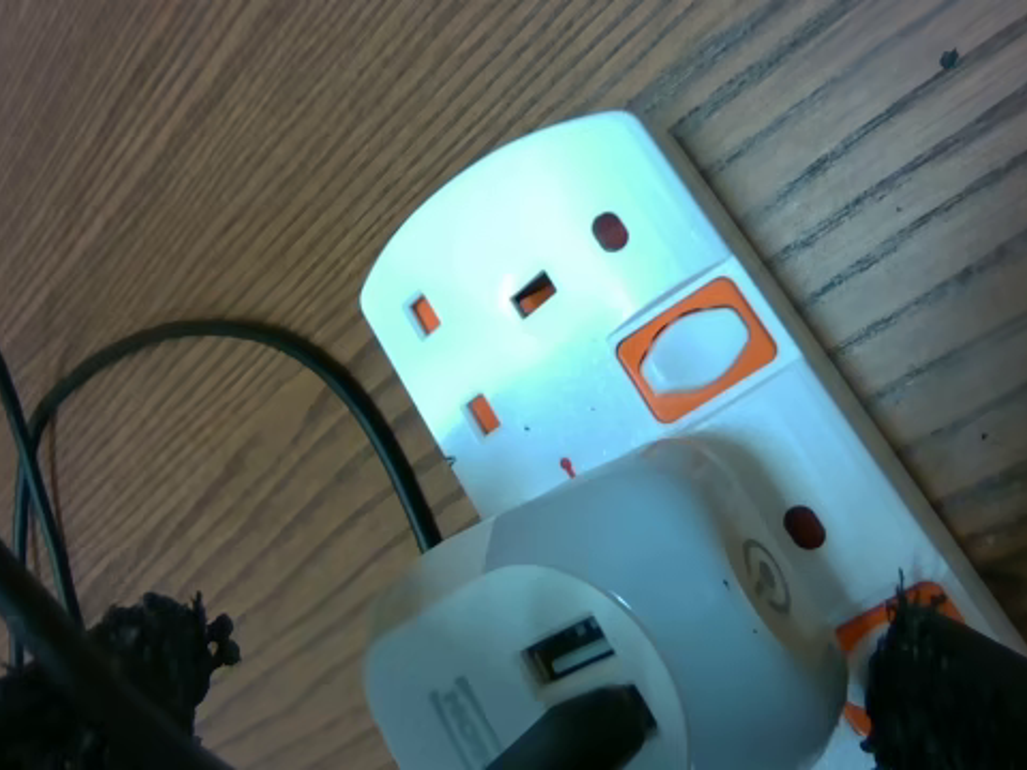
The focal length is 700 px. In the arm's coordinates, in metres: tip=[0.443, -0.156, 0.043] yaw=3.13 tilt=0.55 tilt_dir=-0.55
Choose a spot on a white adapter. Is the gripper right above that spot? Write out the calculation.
White adapter: at (651, 495)
Where the gripper would land: (546, 636)
Offset right in the picture ≈ 0.015 m
Offset up in the picture ≈ 0.022 m
Picture right, in the arm's axes = (cos(yaw), sin(yaw)) = (cos(3.13), sin(3.13)) = (-1.000, 0.012)
Picture up, in the arm's axes = (-sin(yaw), cos(yaw)) = (-0.012, -1.000)
Move = offset right × picture right + offset up × picture up = 0.015 × (-1.000, 0.012) + 0.022 × (-0.012, -1.000) = (-0.015, -0.022) m
Goal = tip + move = (0.443, -0.156) + (-0.015, -0.022) = (0.428, -0.178) m
Distance to move = √((-0.015)² + (-0.022)²) = 0.027 m
Lined up (within 0.02 m)? 0.027 ≥ 0.02, so no
